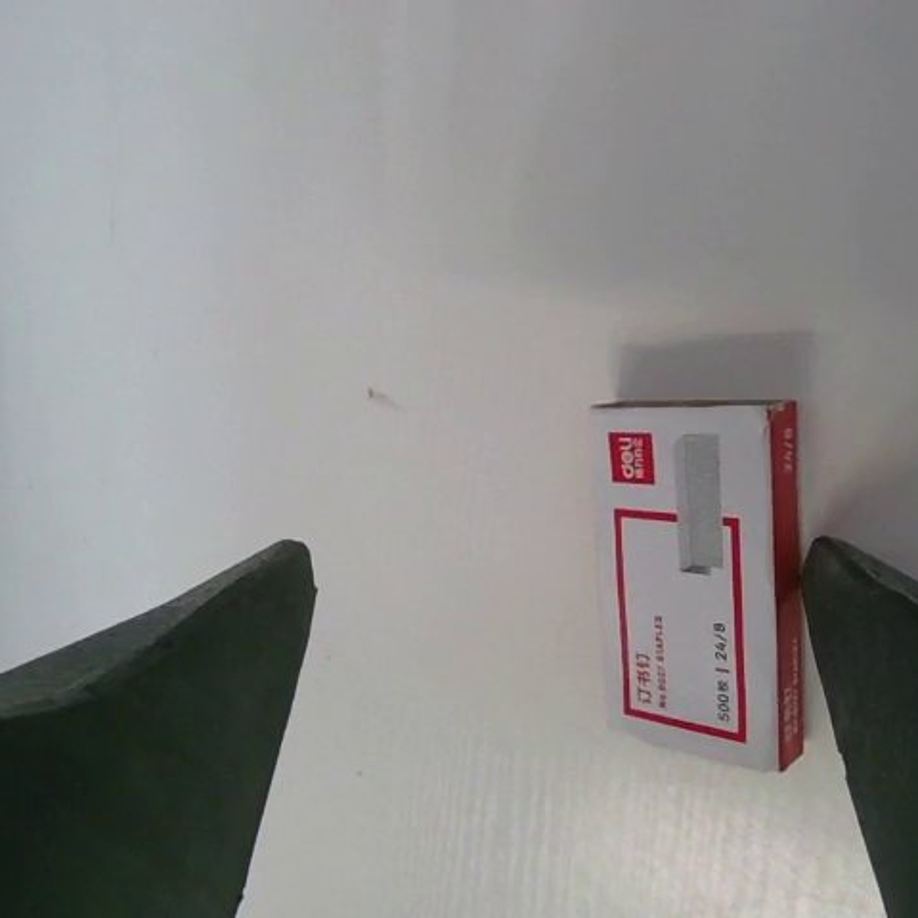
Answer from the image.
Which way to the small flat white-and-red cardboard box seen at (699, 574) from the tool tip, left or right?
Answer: right
